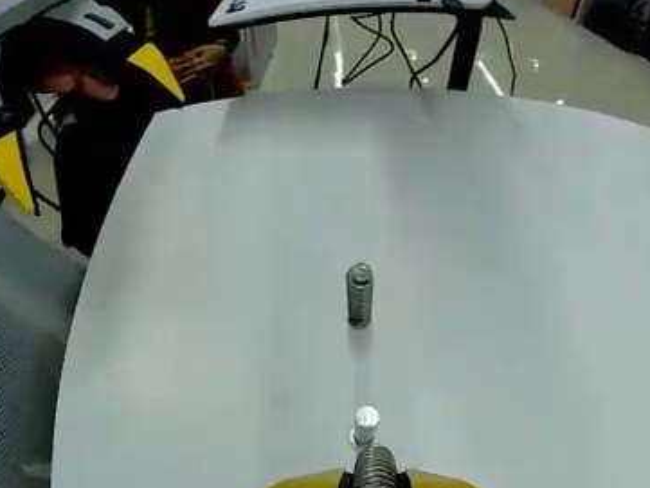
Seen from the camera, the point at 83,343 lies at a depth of 25.7 centimetres.
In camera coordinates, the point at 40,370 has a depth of 24.5 centimetres.
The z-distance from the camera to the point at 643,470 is 16.4 centimetres.
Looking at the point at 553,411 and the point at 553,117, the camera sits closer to the point at 553,411.
